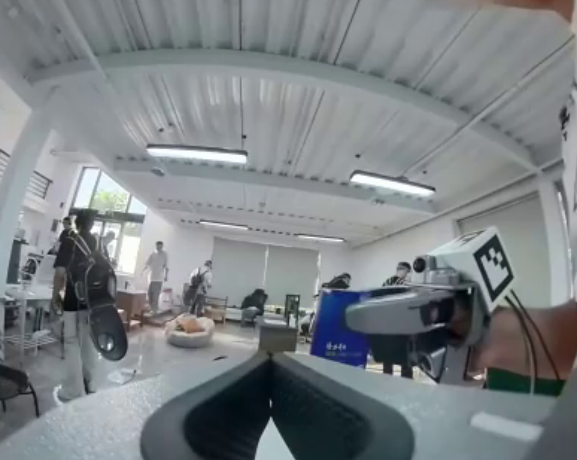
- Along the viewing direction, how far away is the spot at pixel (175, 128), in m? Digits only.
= 2.466
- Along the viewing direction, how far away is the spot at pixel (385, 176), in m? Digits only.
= 2.726
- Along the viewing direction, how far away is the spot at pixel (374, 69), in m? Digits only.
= 1.621
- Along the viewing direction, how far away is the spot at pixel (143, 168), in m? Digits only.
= 3.142
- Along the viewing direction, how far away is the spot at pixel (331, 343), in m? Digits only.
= 0.182
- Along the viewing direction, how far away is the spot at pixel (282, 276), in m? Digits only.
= 5.427
